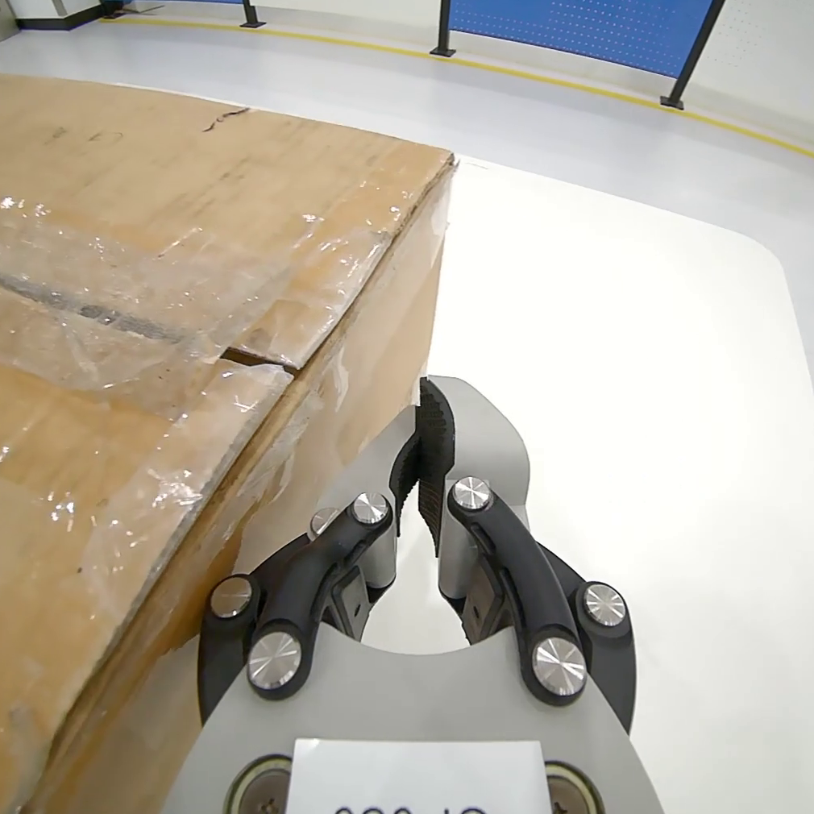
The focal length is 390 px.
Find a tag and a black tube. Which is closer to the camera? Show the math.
Tag: pixel (347, 786), depth ≈ 4.7 cm
Black tube: pixel (674, 100), depth ≈ 202.7 cm
Comparison: 4.7 < 202.7
Closer to the camera: tag
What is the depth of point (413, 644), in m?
0.20
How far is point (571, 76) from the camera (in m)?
2.16
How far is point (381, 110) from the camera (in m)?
1.85
